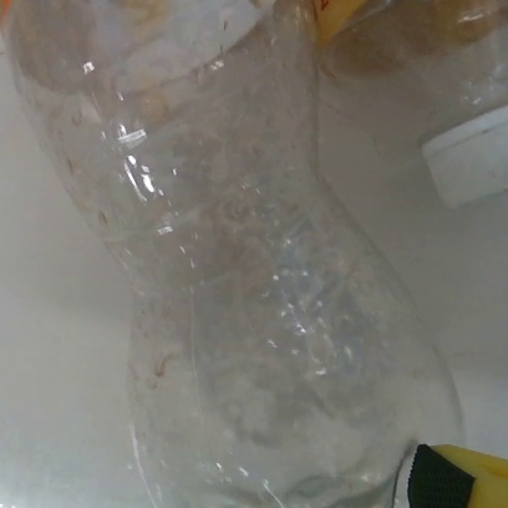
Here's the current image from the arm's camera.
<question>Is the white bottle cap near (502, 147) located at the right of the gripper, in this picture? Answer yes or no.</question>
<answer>Yes.</answer>
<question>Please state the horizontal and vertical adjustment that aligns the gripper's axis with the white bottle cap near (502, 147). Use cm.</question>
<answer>Right 6cm, up 5cm.</answer>
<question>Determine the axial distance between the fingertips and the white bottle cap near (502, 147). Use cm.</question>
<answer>Around 3cm.</answer>
